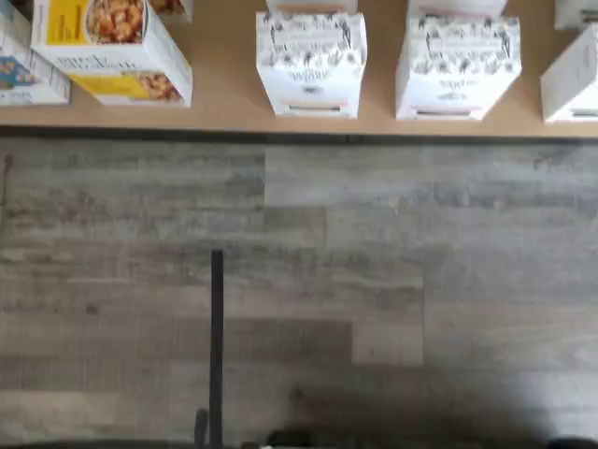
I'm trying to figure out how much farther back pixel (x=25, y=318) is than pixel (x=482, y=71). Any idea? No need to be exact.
26 centimetres
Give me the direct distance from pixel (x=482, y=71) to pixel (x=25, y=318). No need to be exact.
75 centimetres
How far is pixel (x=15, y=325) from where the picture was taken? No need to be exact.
89 centimetres
